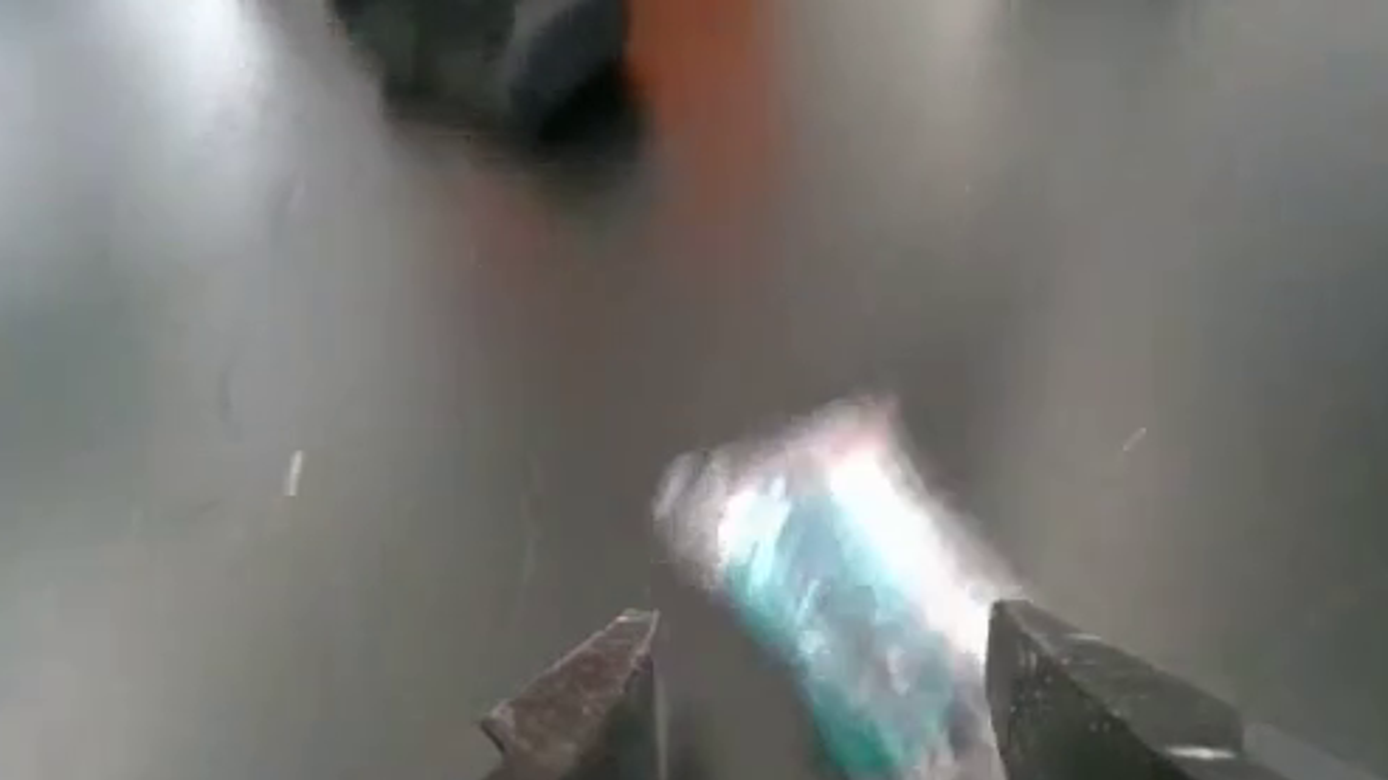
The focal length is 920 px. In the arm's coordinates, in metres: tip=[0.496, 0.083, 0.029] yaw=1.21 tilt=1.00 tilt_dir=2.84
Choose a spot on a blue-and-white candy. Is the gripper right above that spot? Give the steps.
Blue-and-white candy: pixel (857, 634)
Going straight down, the gripper lands at: (825, 735)
Error right in the image ≈ 0.006 m
Error up in the image ≈ 0.015 m
Image right, in the arm's axes = (cos(yaw), sin(yaw)) = (cos(1.21), sin(1.21)) = (0.353, 0.936)
Image up, in the arm's axes = (-sin(yaw), cos(yaw)) = (-0.936, 0.353)
Move = error right * image right + error up * image up = 0.006 * (0.353, 0.936) + 0.015 * (-0.936, 0.353) = (-0.012, 0.011) m
Target = tip + move = (0.496, 0.083) + (-0.012, 0.011) = (0.484, 0.094) m
Length of the move = sqrt((-0.012)^2 + 0.011^2) = 0.016 m
Lined up (within 0.02 m)? 0.016 < 0.02, so yes
